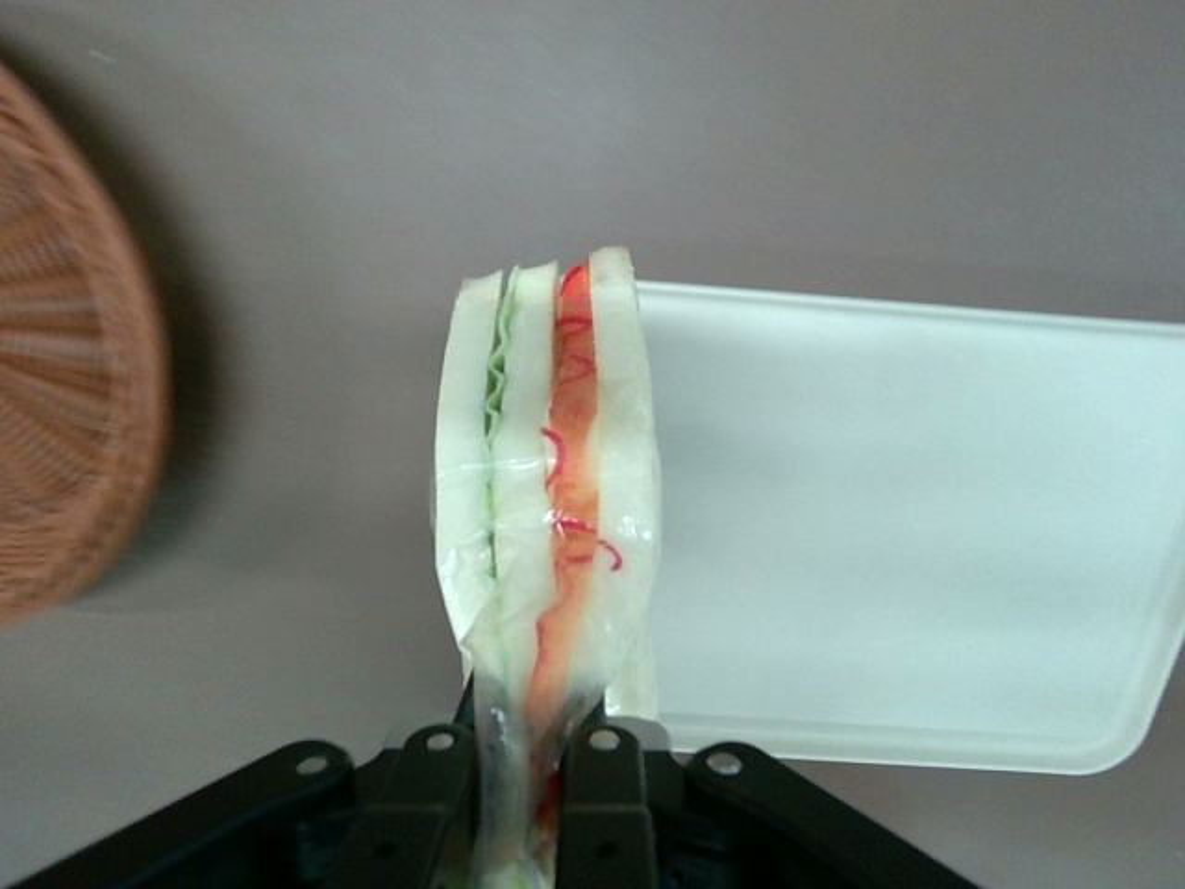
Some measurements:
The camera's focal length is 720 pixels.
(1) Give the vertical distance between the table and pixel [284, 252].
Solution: 0.0 centimetres.
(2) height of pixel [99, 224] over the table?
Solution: 5.9 centimetres.
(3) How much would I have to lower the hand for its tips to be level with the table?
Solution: 21.3 centimetres.
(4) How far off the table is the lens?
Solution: 35.1 centimetres.
